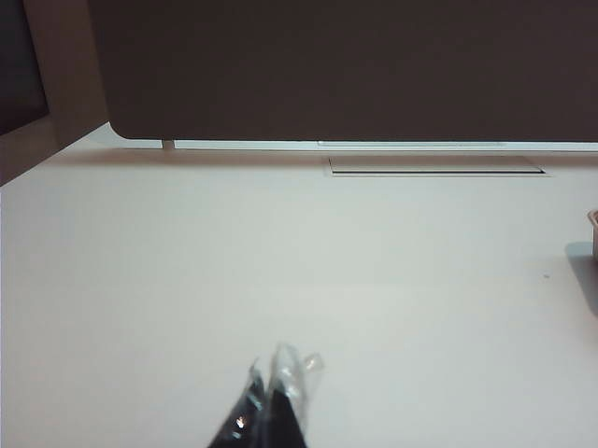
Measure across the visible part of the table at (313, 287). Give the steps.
Actual span ≈ 56.5 cm
Endpoints: (7, 287), (578, 287)
Span in pixels = 578 - 7 = 571 px
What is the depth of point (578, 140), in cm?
83.9
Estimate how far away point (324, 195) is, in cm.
63.7
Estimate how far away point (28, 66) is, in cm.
276.1
